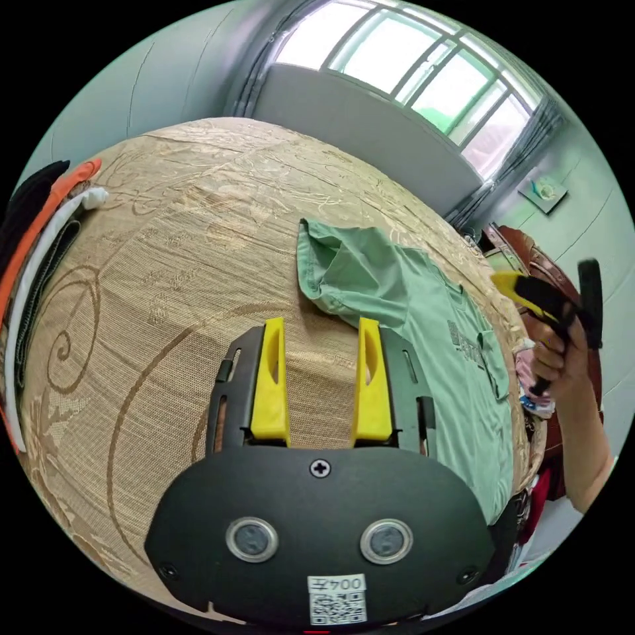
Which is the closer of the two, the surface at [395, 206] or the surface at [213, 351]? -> The surface at [213, 351].
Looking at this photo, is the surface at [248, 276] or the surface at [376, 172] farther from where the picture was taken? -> The surface at [376, 172].
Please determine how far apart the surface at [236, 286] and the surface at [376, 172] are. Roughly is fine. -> 124 cm.
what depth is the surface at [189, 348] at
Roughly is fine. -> 14 cm.
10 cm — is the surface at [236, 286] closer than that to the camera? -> No.
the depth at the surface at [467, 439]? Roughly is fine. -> 24 cm.
